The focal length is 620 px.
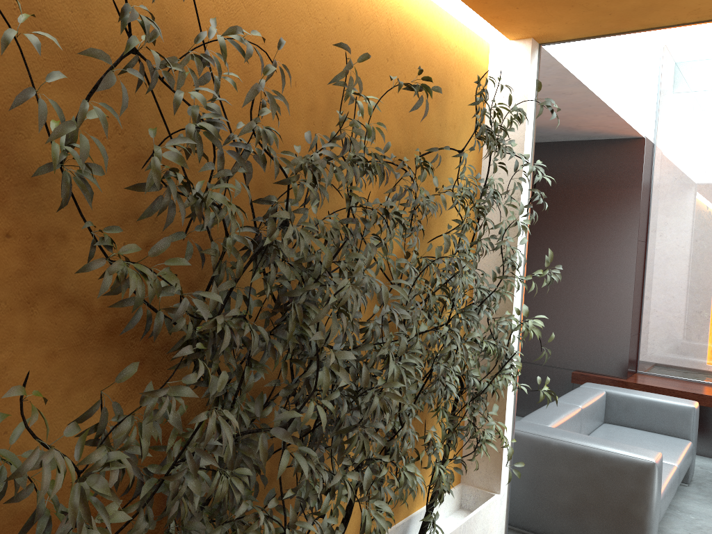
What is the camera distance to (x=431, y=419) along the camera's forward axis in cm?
332

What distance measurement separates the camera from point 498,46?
356 cm

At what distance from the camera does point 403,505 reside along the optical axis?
3140 mm

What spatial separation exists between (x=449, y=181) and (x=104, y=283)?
1994 mm

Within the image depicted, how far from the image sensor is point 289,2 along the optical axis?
2200 mm

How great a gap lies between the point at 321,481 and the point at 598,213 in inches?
210

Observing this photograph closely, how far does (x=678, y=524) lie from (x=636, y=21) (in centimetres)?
331

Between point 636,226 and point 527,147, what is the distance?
10.4 feet

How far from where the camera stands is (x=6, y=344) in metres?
1.49

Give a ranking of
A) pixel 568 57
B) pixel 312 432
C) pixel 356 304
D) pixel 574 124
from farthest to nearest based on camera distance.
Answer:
pixel 574 124, pixel 568 57, pixel 312 432, pixel 356 304

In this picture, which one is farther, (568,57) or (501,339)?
(568,57)

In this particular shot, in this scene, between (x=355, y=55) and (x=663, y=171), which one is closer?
(x=355, y=55)

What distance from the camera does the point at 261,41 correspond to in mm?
2103

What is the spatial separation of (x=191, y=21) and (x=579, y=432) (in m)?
4.08

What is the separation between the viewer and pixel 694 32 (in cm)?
541

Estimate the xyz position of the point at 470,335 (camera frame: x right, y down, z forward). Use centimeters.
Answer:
(46, 27, 247)

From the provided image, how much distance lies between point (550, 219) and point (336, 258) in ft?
16.4

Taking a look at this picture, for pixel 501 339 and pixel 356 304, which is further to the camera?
pixel 501 339

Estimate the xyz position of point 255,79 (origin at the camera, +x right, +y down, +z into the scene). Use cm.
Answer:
(-34, -64, 209)

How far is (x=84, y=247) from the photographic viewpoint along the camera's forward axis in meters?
1.63

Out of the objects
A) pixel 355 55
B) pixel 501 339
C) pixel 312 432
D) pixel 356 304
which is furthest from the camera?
pixel 501 339

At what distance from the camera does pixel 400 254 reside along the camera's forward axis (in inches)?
116

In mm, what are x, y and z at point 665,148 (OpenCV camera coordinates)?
(3196, -1226, 6377)
